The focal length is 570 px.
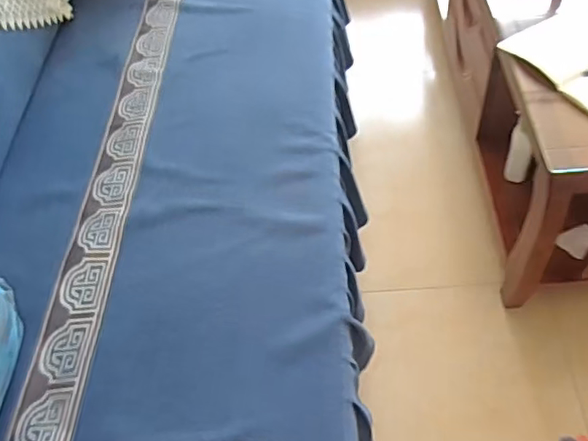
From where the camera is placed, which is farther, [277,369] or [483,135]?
[483,135]

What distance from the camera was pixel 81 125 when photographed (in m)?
1.145

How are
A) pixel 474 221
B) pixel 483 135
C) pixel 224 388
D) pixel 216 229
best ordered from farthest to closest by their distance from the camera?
1. pixel 474 221
2. pixel 483 135
3. pixel 216 229
4. pixel 224 388

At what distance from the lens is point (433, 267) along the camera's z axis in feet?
4.649

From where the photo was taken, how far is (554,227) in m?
0.998

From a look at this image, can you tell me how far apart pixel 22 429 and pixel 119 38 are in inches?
33.46

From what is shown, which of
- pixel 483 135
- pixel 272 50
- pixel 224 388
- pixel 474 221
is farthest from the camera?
pixel 474 221

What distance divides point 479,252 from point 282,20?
75.7 centimetres

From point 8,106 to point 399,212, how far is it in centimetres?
98.2

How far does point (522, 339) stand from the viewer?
1.254 metres

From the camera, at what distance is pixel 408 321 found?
1.275 metres

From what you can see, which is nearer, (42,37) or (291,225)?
(291,225)

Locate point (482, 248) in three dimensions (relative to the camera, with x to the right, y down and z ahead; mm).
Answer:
(497, 71, 1447)

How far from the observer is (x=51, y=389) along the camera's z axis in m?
0.822

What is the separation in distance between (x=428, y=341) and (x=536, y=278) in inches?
10.68

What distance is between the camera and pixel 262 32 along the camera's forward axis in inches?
50.19

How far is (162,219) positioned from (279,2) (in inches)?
27.06

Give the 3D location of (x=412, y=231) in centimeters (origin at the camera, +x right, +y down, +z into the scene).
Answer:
(33.0, 2.8, 153.2)

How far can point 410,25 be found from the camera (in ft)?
7.488

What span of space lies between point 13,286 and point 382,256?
0.849 meters

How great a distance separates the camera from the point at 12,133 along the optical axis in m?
1.115

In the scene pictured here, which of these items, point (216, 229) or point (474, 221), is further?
point (474, 221)

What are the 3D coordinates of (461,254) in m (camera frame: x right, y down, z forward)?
(0.438, 0.087, 1.439)
